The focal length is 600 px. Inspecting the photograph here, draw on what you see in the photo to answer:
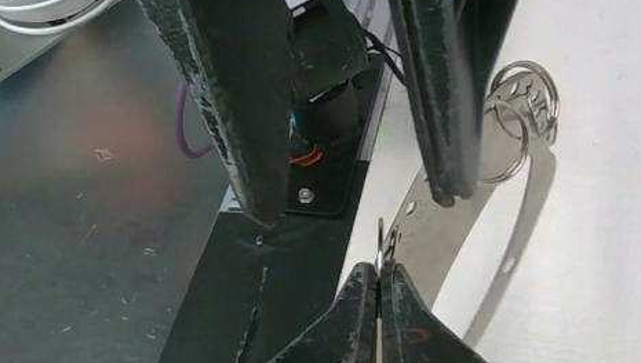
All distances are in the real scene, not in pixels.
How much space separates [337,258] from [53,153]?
34.0 cm

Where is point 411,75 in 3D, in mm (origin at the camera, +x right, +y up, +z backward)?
(19, 22, -122)

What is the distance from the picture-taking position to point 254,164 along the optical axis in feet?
0.470

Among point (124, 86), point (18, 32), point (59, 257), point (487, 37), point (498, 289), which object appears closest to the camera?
point (487, 37)

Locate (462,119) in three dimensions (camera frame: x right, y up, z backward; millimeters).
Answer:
(31, 13, -125)

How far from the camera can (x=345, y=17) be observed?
1.542ft

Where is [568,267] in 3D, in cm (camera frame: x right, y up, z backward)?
(19.1, -6.6, -43.8)

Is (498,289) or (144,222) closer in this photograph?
(498,289)

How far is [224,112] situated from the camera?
140 mm

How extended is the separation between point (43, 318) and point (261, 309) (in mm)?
192

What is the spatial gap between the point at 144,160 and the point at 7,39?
282 mm

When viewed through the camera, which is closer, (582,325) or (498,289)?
(582,325)

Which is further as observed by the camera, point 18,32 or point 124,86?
point 18,32

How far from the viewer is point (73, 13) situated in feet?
2.392

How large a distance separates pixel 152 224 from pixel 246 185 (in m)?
0.439

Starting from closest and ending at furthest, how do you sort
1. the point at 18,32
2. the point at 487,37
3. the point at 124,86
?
1. the point at 487,37
2. the point at 124,86
3. the point at 18,32

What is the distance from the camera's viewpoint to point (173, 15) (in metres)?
0.138

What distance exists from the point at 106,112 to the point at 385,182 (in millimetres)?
325

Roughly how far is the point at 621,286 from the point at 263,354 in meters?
0.274

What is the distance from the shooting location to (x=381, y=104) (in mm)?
580

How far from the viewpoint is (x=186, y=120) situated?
63.0cm

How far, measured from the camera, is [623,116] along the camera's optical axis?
1.664 ft

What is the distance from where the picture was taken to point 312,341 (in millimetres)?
94
